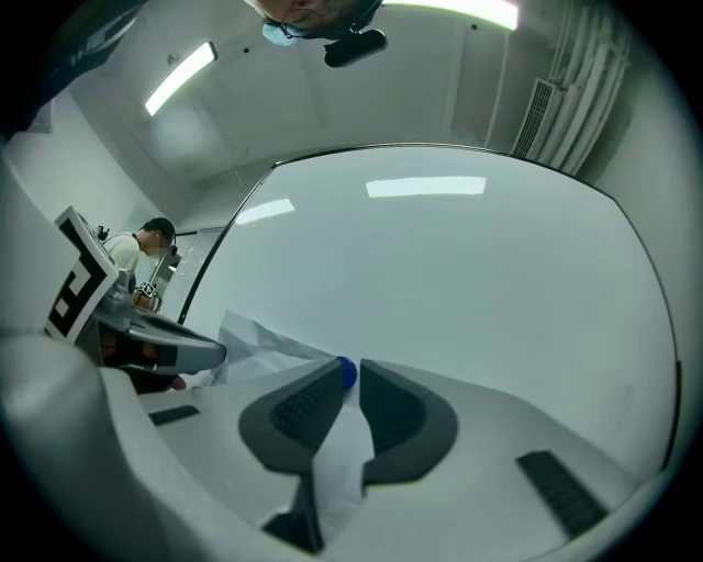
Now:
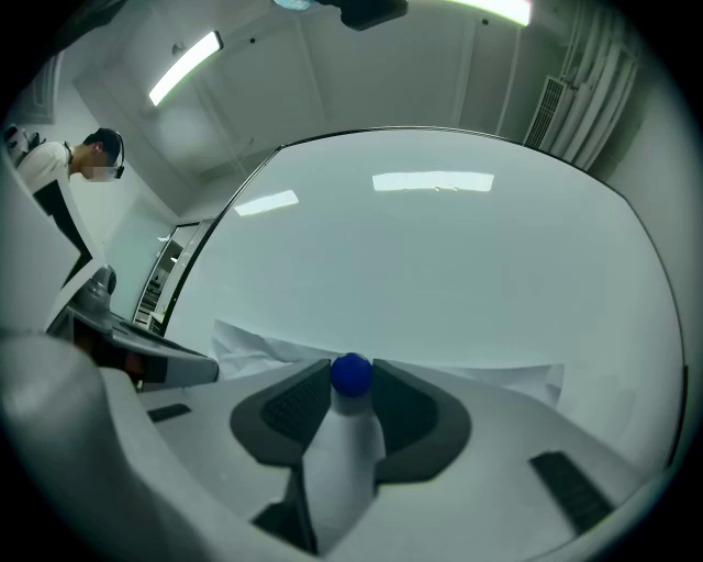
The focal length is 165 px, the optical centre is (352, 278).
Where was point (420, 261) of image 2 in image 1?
[411, 270]
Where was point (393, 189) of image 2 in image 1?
[387, 196]
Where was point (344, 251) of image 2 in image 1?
[341, 262]
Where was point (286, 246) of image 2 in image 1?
[286, 257]
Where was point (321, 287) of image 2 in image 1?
[320, 295]
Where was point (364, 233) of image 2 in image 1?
[359, 244]
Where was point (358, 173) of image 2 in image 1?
[354, 186]
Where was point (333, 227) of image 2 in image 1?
[331, 239]
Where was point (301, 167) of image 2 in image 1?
[300, 178]
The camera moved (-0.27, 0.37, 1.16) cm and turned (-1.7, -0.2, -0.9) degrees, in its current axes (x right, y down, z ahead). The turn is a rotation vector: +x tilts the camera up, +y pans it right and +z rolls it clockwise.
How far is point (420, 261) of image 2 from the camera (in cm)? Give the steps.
Same point in image 1: (411, 270)
Lens distortion: small
With the camera's turn undone = (411, 270) rotated by (1.7, 0.2, 0.9) degrees = (412, 266)
Disparity in x = 412 − 420 = -8 px, too small to triangulate
Depth by eye ≈ 13.1 cm
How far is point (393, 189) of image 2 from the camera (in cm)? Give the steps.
Same point in image 1: (387, 196)
Lens distortion: too large to triangulate
Depth by eye ≈ 17.6 cm
